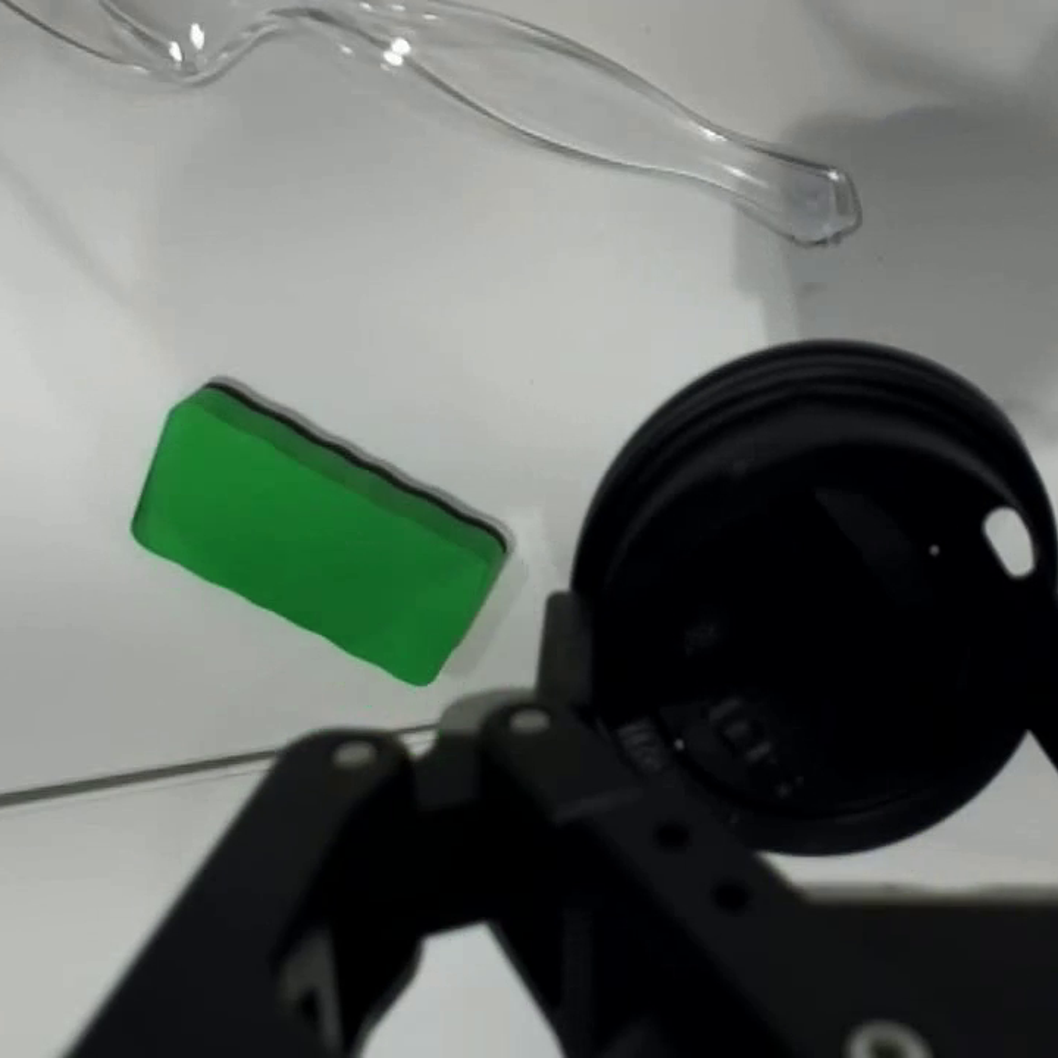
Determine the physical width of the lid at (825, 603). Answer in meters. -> Around 0.077 m, I'd say.
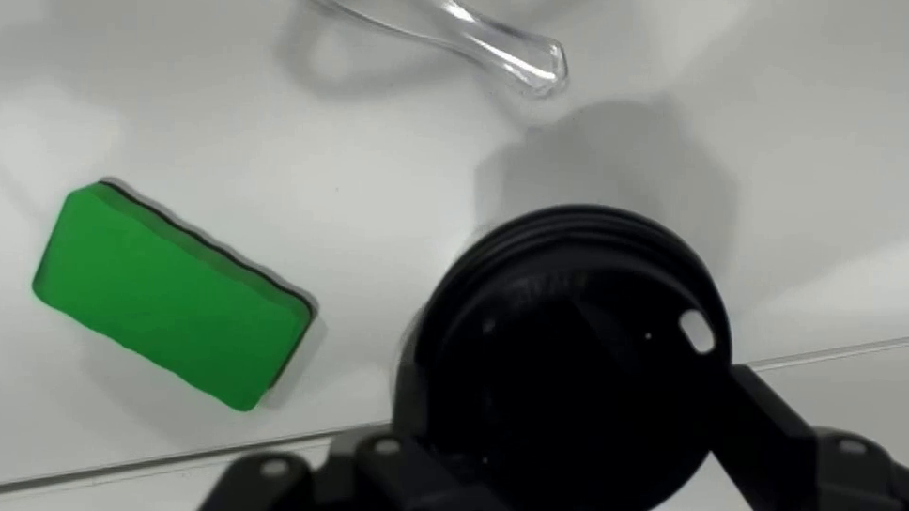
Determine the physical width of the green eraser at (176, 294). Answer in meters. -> Around 0.058 m, I'd say.
